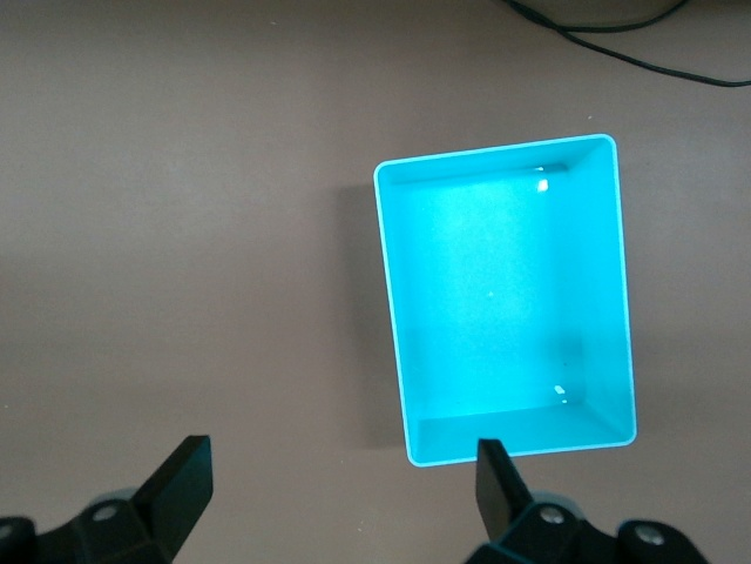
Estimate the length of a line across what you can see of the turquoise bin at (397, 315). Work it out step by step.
Real size ≈ 31.9 cm
Edges: (493, 147), (527, 455)
Size in pixels = √((527 − 493)² + (455 − 147)²) = 310 px
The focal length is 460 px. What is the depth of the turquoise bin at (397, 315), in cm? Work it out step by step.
Depth = focal length × real size ÷ size in pixels = 460 × 31.9 ÷ 310 = 47.3 cm
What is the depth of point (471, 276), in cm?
55.8
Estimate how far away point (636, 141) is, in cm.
53.6
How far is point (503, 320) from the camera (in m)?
0.561
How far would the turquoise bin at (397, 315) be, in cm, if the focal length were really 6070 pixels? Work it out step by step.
Depth = focal length × real size ÷ size in pixels = 6070 × 31.9 ÷ 310 = 624.6 cm
